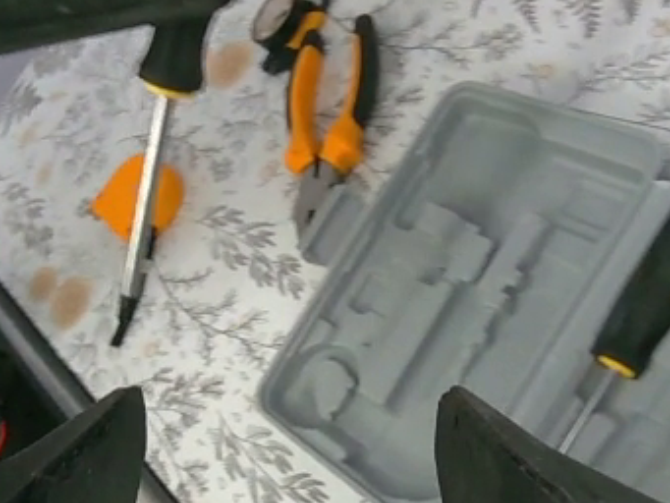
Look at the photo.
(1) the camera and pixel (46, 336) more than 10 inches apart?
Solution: yes
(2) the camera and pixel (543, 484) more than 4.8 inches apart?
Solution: no
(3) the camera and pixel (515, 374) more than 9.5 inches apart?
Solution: yes
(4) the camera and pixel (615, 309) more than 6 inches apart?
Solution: yes
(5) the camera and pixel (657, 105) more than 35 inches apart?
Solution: no
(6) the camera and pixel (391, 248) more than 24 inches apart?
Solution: no
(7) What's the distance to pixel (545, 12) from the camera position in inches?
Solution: around 16.8 inches
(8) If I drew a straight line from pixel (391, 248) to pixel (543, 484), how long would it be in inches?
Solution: around 12.2 inches
